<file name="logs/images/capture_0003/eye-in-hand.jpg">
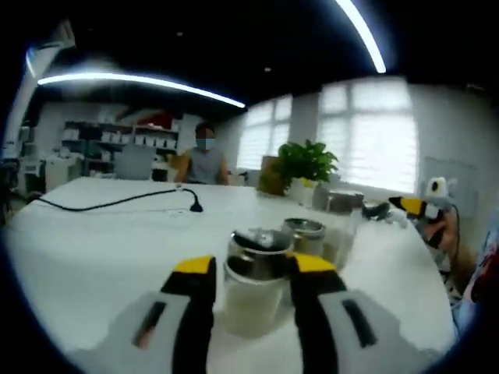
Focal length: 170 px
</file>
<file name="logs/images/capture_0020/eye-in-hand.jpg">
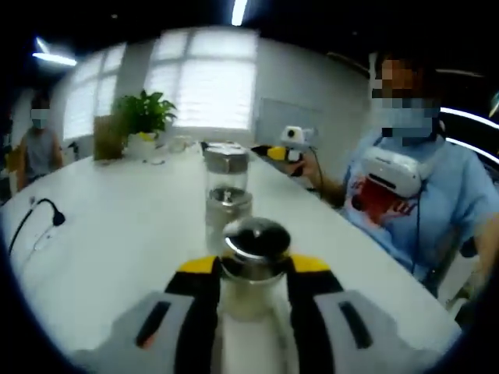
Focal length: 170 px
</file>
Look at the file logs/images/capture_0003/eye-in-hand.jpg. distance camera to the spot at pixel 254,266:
3.4 inches.
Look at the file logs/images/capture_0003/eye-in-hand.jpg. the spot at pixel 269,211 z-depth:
22.6 inches.
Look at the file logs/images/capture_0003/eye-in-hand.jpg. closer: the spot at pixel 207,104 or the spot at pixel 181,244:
The spot at pixel 181,244.
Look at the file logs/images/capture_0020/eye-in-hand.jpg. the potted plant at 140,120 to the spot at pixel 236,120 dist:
69.0 inches.
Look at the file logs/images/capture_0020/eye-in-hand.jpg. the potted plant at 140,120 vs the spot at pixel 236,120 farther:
The spot at pixel 236,120.
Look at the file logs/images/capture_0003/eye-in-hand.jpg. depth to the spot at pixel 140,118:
148.1 inches.
